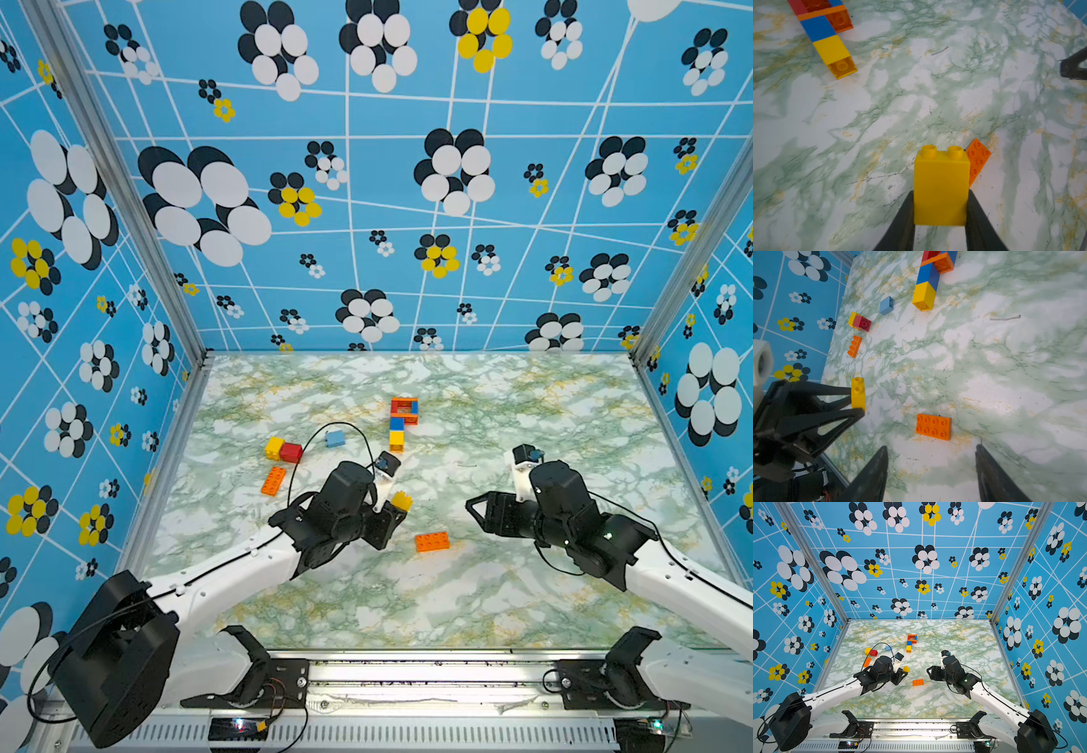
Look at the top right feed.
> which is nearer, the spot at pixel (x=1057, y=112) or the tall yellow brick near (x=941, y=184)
The tall yellow brick near (x=941, y=184)
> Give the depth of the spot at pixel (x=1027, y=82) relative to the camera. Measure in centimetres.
25.8 cm
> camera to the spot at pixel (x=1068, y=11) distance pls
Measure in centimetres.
36.1 cm
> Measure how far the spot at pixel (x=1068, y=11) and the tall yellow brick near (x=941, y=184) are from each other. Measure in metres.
0.638 m
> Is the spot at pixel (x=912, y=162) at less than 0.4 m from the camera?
Yes
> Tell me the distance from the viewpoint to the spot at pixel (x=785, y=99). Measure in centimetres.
20.7 cm
